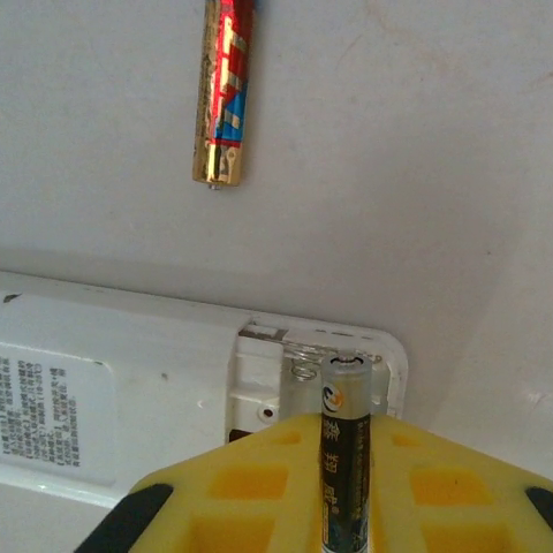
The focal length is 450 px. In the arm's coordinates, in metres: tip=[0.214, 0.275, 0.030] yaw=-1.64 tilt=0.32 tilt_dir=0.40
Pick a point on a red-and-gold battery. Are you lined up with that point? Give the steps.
Red-and-gold battery: pixel (222, 93)
Spot straight below the gripper: (348, 438)
Offset right in the picture ≈ -0.027 m
Offset up in the picture ≈ 0.069 m
Picture right, in the arm's axes = (cos(yaw), sin(yaw)) = (cos(-1.64), sin(-1.64)) = (-0.069, -0.998)
Picture up, in the arm's axes = (-sin(yaw), cos(yaw)) = (0.998, -0.069)
Move = offset right × picture right + offset up × picture up = -0.027 × (-0.069, -0.998) + 0.069 × (0.998, -0.069) = (0.071, 0.022) m
Target = tip + move = (0.214, 0.275) + (0.071, 0.022) = (0.285, 0.297) m
Distance to move = √(0.071² + 0.022²) = 0.074 m
Lined up (within 0.02 m)? 0.074 ≥ 0.02, so no
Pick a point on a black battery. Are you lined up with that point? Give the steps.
Black battery: pixel (346, 455)
Spot straight below the gripper: (348, 438)
Offset right in the picture ≈ 0.001 m
Offset up in the picture ≈ 0.003 m
Picture right, in the arm's axes = (cos(yaw), sin(yaw)) = (cos(-1.64), sin(-1.64)) = (-0.069, -0.998)
Picture up, in the arm's axes = (-sin(yaw), cos(yaw)) = (0.998, -0.069)
Move = offset right × picture right + offset up × picture up = 0.001 × (-0.069, -0.998) + 0.003 × (0.998, -0.069) = (0.003, -0.001) m
Target = tip + move = (0.214, 0.275) + (0.003, -0.001) = (0.217, 0.274) m
Distance to move = √(0.003² + (-0.001)²) = 0.003 m
Lined up (within 0.02 m)? 0.003 < 0.02, so yes
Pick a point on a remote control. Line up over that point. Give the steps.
Remote control: pixel (104, 398)
Spot straight below the gripper: (348, 438)
Offset right in the picture ≈ -0.052 m
Offset up in the picture ≈ 0.006 m
Picture right, in the arm's axes = (cos(yaw), sin(yaw)) = (cos(-1.64), sin(-1.64)) = (-0.069, -0.998)
Picture up, in the arm's axes = (-sin(yaw), cos(yaw)) = (0.998, -0.069)
Move = offset right × picture right + offset up × picture up = -0.052 × (-0.069, -0.998) + 0.006 × (0.998, -0.069) = (0.010, 0.051) m
Target = tip + move = (0.214, 0.275) + (0.010, 0.051) = (0.224, 0.326) m
Distance to move = √(0.010² + 0.051²) = 0.052 m
Already lined up (within 0.02 m)? 0.052 ≥ 0.02, so no
